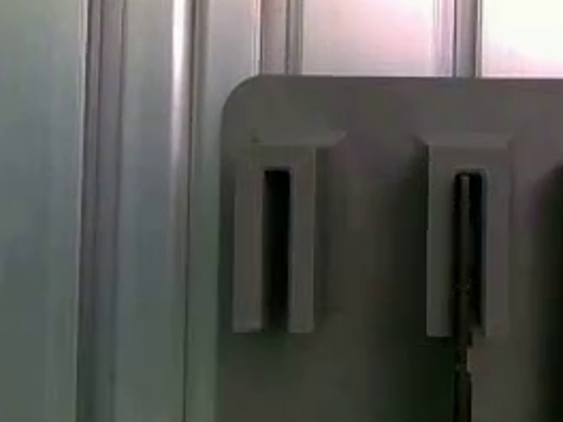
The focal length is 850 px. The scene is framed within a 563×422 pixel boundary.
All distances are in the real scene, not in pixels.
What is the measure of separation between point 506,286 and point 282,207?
0.046 metres

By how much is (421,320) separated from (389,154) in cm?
3.6

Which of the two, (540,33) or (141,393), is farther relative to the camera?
(141,393)

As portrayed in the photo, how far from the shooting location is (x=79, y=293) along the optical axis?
200 millimetres

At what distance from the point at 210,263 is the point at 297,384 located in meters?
0.033

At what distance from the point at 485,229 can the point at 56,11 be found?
108 millimetres

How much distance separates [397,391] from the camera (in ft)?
0.606

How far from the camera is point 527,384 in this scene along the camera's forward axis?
0.590 feet

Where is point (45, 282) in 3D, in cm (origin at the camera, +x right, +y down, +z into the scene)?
(-5.2, 1.5, 20.1)

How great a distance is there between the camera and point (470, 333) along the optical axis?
0.165 metres

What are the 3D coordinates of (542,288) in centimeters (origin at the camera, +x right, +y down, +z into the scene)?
(5.5, 1.7, 17.6)

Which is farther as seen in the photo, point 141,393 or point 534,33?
point 141,393

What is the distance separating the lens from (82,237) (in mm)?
199

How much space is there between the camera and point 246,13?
18.9cm

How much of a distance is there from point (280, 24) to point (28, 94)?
0.059m

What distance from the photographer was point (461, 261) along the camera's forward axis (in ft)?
0.523

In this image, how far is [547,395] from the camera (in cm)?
17.9

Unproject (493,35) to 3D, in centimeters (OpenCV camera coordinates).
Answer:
(4.7, -3.9, 18.0)

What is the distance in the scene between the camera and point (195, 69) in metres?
0.192
